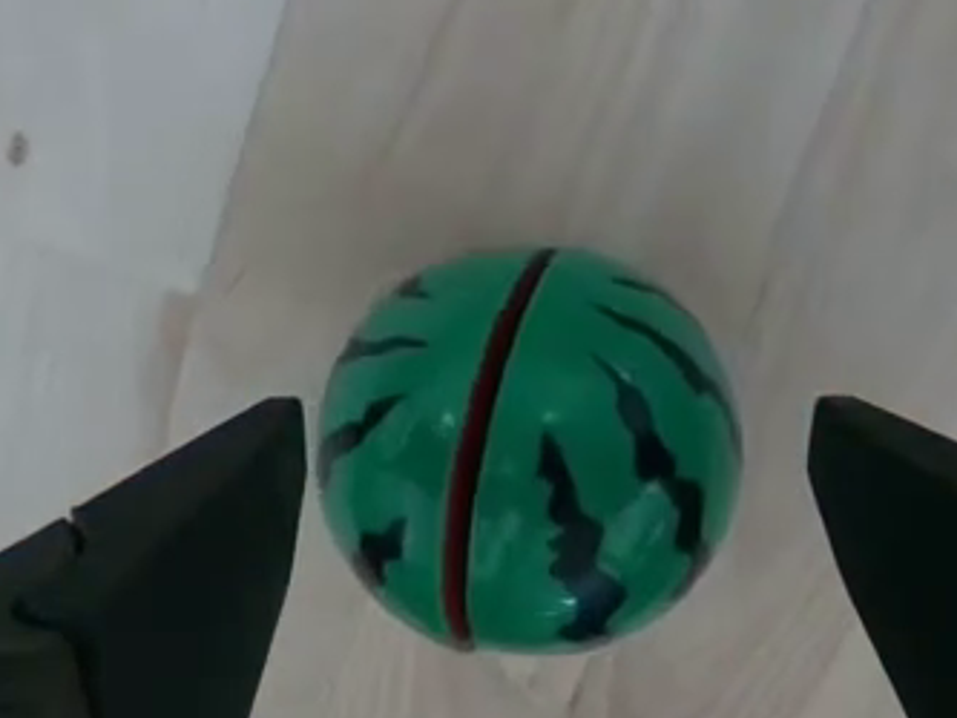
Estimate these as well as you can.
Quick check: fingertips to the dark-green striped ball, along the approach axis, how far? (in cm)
0.7 centimetres.
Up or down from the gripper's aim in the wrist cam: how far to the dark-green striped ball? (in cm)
Down by 0.4 centimetres.
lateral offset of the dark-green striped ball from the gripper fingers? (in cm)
Left by 0.4 centimetres.
